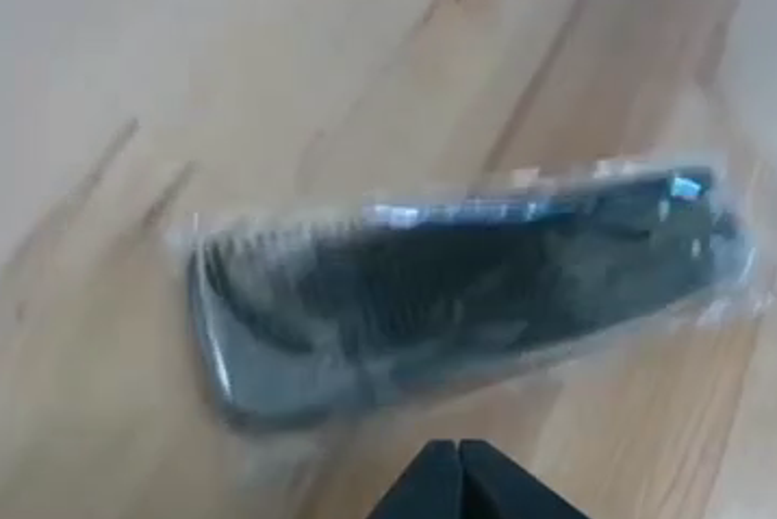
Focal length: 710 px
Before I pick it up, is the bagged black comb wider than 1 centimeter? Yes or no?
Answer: Yes.
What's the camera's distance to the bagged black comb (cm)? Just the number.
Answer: 11.6
